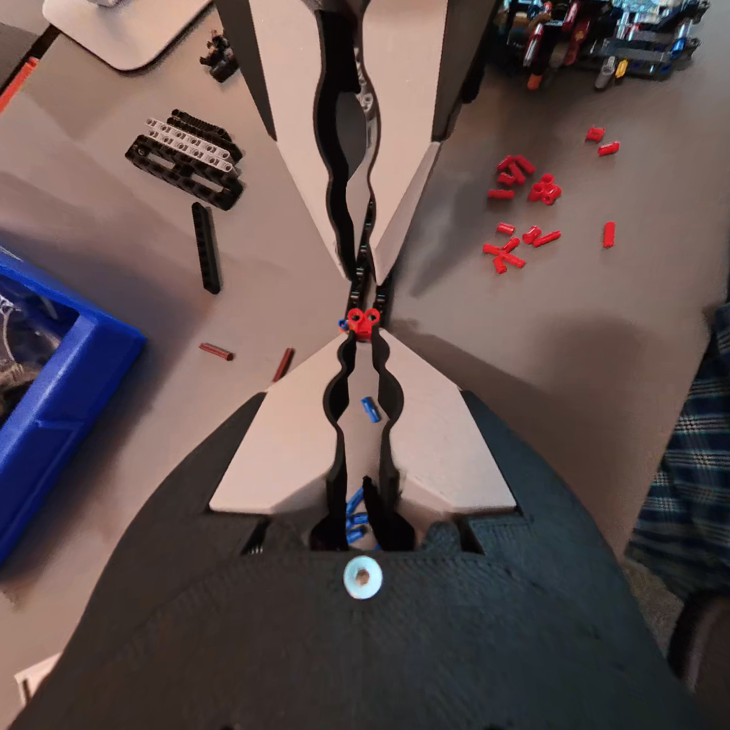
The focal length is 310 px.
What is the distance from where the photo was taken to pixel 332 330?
7.78 inches

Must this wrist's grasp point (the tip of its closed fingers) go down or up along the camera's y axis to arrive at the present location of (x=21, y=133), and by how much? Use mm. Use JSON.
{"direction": "up", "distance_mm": 192}

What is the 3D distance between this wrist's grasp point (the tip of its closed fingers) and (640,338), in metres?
0.15

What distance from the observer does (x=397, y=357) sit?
11.1 cm

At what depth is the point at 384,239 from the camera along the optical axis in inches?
5.26

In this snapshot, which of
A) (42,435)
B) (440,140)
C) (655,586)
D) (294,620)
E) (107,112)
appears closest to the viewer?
(294,620)

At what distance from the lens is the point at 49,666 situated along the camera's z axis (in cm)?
18.0

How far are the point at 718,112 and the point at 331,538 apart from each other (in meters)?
0.35

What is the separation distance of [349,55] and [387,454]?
5.69 inches

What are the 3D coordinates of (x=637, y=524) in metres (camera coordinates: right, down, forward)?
(0.215, 0.125, 0.241)

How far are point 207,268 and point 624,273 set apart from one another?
26.2 centimetres

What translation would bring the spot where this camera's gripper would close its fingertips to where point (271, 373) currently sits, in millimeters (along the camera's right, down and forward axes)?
(-61, 21, 46)

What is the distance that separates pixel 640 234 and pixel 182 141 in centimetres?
32.2

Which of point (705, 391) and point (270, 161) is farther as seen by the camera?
point (270, 161)

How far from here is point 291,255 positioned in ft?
0.70

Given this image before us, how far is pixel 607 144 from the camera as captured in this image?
0.640 ft

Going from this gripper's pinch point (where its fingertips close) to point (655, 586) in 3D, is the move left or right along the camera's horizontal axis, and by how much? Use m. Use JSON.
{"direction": "right", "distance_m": 0.667}

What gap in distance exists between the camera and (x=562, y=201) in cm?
19.2

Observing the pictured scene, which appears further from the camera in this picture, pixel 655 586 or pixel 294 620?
pixel 655 586

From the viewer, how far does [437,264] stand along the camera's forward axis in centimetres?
19.6

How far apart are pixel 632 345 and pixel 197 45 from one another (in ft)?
1.34

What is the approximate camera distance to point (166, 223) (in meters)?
0.23

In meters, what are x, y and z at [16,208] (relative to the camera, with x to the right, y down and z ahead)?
(-0.293, -0.132, 0.258)

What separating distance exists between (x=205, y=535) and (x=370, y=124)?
269 mm

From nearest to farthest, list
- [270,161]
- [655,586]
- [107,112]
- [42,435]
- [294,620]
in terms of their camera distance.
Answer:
[294,620] < [42,435] < [270,161] < [107,112] < [655,586]

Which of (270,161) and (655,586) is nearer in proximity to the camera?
(270,161)

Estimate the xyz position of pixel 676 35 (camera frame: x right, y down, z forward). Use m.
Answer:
(0.189, -0.200, 0.186)
